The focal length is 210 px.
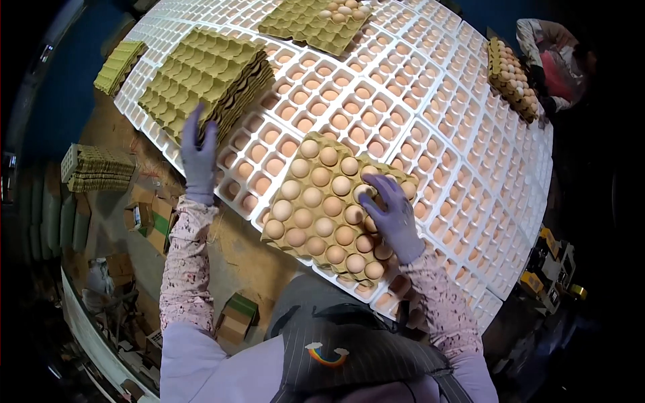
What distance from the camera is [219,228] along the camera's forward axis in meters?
1.367

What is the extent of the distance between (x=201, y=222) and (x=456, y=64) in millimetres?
873

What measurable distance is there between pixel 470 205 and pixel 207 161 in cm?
67.4

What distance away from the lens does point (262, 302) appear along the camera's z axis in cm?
131.8

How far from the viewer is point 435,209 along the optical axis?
47.5 cm

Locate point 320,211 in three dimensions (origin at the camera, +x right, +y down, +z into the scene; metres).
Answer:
(0.015, 0.029, 0.451)

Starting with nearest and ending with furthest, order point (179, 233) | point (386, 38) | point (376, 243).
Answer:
point (179, 233) → point (376, 243) → point (386, 38)

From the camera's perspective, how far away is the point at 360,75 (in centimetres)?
48.7

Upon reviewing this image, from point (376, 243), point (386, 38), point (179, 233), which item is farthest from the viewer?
point (386, 38)

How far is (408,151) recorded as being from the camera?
1.677 ft

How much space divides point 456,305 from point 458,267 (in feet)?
0.893

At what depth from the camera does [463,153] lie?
1.562 feet

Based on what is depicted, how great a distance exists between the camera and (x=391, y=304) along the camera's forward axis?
48.7cm

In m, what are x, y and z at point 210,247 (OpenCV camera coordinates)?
(-0.770, 0.366, 1.376)

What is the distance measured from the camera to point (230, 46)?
35.1 cm

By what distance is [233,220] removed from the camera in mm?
1334

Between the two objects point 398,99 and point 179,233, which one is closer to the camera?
point 179,233

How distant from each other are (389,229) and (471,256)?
41.3cm

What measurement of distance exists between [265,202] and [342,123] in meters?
0.283

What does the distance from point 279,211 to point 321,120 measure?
247mm

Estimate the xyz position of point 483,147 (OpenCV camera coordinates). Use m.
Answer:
(0.549, -0.166, 0.484)

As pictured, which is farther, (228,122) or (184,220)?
(228,122)

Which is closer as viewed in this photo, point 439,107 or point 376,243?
point 376,243
